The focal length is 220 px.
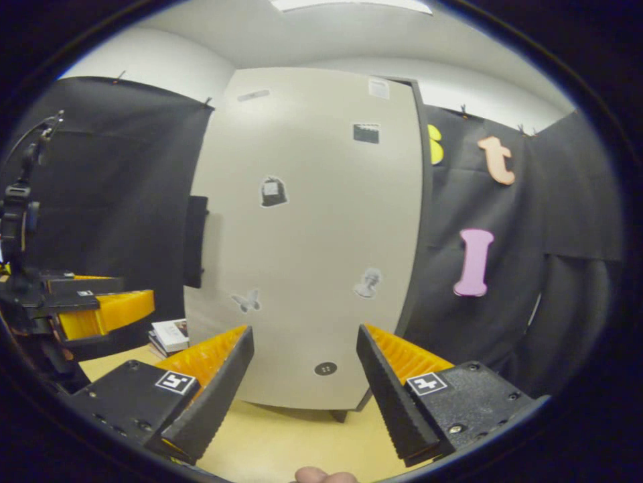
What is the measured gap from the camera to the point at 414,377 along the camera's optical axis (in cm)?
7.1

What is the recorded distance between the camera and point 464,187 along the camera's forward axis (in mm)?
669

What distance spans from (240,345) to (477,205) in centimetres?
87.4

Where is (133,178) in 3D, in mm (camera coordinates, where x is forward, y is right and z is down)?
(586, -757, -304)

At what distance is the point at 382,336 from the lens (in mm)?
126

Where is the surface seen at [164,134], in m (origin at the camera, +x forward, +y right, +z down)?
(0.681, -0.718, -0.585)

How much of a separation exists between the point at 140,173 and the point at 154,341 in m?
0.749

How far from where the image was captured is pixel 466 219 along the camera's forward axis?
65.8 centimetres

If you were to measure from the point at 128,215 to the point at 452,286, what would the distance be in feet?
4.138

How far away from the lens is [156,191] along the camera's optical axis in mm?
708

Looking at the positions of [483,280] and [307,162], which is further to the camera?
[483,280]

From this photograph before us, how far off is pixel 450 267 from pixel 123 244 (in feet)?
4.010

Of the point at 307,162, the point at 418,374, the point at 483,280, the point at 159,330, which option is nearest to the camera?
the point at 418,374

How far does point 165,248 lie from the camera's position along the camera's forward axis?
76.5 centimetres

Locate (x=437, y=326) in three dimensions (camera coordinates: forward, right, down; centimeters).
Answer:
(63.4, 42.3, 33.7)

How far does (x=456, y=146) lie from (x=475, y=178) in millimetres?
169

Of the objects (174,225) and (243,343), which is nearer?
(243,343)

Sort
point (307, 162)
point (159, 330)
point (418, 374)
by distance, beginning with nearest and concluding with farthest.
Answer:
point (418, 374) → point (307, 162) → point (159, 330)

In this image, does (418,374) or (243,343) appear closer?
(418,374)

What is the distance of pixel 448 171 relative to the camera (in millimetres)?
691

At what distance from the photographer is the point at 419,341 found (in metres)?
0.640

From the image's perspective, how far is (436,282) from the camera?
2.155ft

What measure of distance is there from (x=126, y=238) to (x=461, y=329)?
134.2 centimetres
